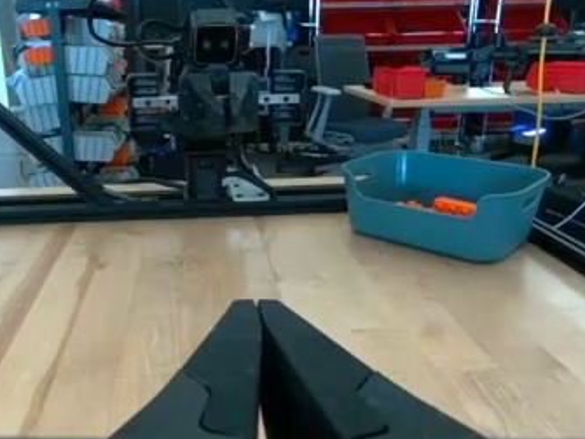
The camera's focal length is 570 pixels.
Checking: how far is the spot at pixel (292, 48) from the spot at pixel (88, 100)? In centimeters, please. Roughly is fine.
Estimated: 152 centimeters.
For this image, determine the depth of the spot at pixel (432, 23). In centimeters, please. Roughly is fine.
The spot at pixel (432, 23) sits about 402 centimeters away.
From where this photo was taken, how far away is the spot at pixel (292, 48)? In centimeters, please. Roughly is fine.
Approximately 371 centimeters.
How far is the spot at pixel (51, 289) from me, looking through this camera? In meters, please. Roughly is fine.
Close to 0.53 meters.
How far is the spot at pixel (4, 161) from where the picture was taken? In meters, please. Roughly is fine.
It's roughly 2.50 meters from the lens.
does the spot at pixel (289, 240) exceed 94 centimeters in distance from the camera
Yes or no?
No
